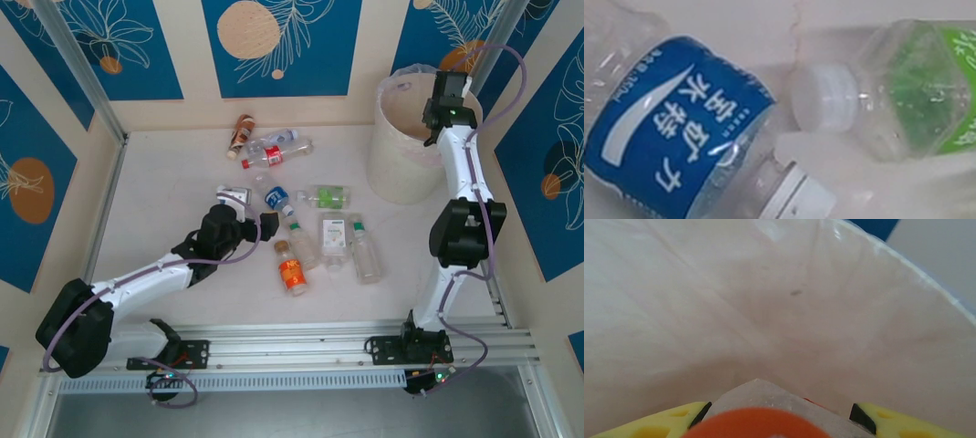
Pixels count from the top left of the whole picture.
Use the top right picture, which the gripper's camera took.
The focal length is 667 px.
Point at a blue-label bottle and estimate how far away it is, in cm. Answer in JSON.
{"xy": [664, 125], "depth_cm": 23.2}
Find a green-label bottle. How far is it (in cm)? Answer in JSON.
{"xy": [968, 81], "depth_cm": 29.5}
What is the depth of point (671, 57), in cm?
24.3
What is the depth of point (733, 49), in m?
0.341
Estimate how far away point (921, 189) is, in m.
0.323
